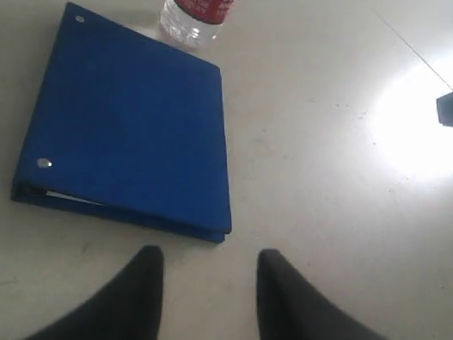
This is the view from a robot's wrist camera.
Prompt: Work out the camera-relative left/right, up/down and forward/back move that takes the bottle @ (192, 16) to the spot where the binder @ (125, 143) is. Measure in cm.
Response: Left 3.9 cm, down 13.3 cm and back 11.9 cm.

Prompt: Would a 18 cm gap between the fingers be too small for the binder? Reply YES or NO.
Response: NO.

